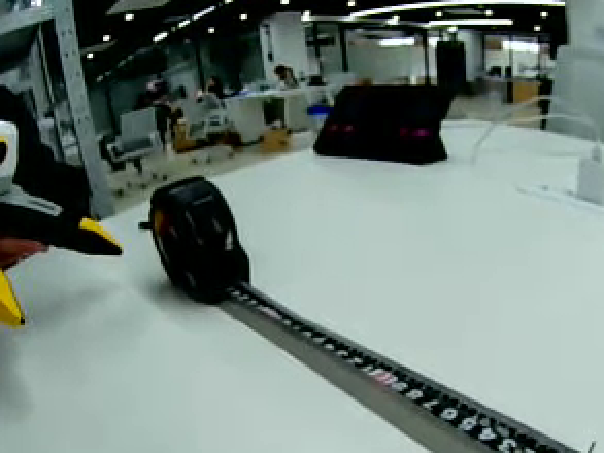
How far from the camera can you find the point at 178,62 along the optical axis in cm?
588.6

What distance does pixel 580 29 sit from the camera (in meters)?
2.94

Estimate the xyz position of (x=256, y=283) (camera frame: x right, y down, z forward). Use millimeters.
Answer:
(-36, 44, 340)

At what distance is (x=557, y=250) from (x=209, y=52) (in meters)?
6.43

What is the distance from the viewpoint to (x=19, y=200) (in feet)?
1.07

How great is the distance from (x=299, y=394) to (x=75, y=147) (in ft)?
3.68

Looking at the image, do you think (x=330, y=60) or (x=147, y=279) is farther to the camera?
(x=330, y=60)

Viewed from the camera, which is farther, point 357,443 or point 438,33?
point 438,33

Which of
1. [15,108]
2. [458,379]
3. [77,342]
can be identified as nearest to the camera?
[458,379]

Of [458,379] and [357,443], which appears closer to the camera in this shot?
[357,443]

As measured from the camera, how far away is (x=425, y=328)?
245 mm

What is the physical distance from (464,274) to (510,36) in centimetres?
612.4

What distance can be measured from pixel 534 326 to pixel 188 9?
21.304 feet

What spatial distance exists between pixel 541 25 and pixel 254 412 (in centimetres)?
621.8

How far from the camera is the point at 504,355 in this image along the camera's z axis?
0.21 m

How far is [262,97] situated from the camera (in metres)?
4.85

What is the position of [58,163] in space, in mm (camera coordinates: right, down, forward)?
(-659, -212, 1068)

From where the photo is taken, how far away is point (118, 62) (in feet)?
18.35

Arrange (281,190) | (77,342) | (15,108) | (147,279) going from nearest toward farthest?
(77,342) < (147,279) < (281,190) < (15,108)

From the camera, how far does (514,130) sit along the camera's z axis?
967 mm

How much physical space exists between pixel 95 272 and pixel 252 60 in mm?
6250

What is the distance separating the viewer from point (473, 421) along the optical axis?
6.09 inches

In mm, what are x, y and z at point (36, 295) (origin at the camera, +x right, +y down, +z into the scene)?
(-299, 57, 424)
